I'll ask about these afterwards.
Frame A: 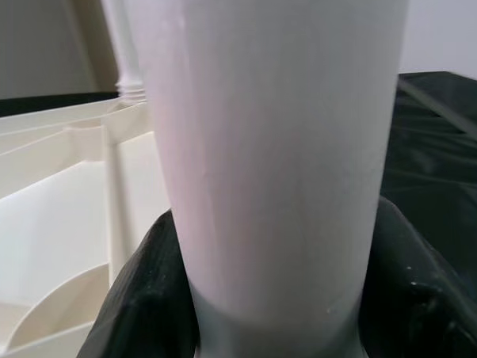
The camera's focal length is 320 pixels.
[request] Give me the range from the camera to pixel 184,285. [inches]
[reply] 2.4 inches.
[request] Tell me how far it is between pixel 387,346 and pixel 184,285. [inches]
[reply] 1.5 inches.
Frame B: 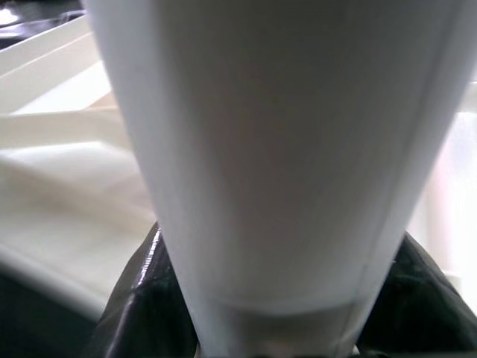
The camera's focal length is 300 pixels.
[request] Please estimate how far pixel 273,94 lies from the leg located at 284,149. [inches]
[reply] 0.3 inches.
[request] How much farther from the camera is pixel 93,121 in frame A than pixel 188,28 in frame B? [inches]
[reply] 11.6 inches.
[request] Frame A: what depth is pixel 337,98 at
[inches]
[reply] 2.0 inches.
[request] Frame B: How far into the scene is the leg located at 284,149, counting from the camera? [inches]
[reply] 1.8 inches.
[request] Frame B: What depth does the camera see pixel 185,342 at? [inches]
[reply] 2.4 inches.
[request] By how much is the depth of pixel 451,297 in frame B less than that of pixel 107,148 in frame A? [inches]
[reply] 10.9 inches.
